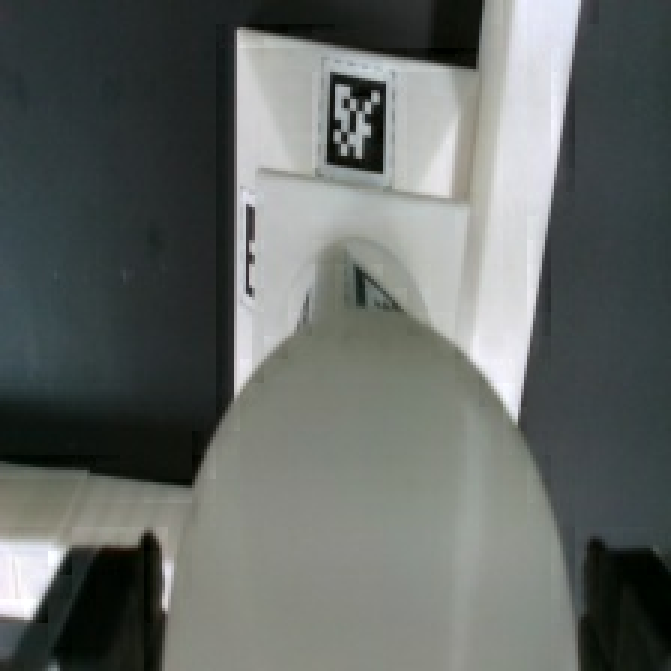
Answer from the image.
Operator: Looking at this photo, what's the depth of the point at [268, 91]?
Robot: 16.6cm
Operator: In the actual world, the point at [555, 378] is how far from the point at [268, 91]?
Robot: 13.8cm
Operator: From the camera, how far is the point at [555, 378]?
Robot: 20.5cm
Operator: how far between the point at [292, 151] and the point at [322, 420]
Robot: 11.4cm
Operator: Along the viewing direction, how far away is the point at [345, 558]?
Robot: 6.2cm
